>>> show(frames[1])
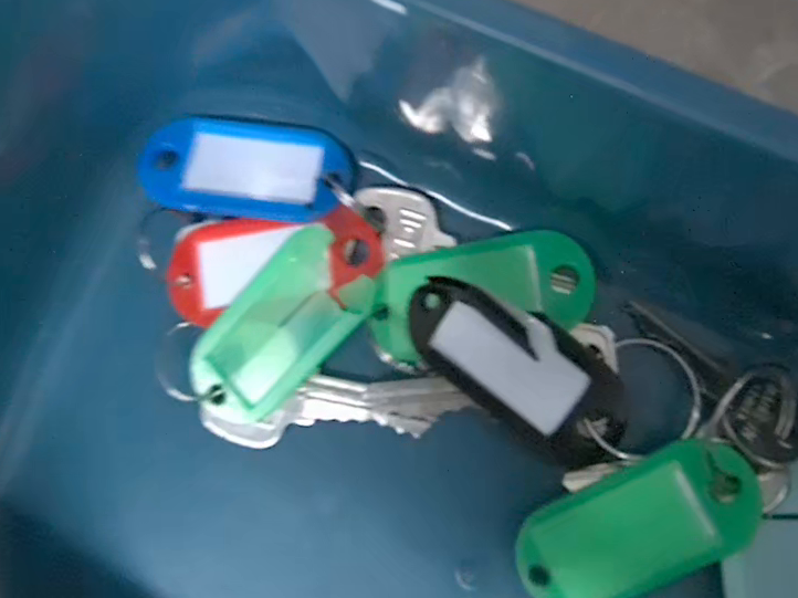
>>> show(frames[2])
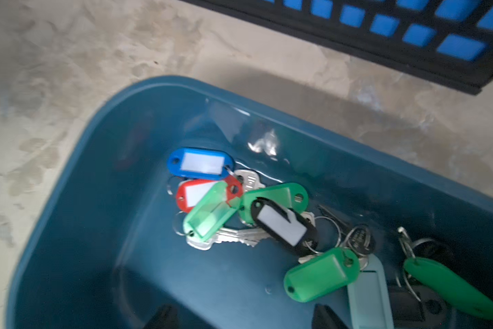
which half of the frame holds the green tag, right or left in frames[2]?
right

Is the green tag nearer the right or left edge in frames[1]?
right

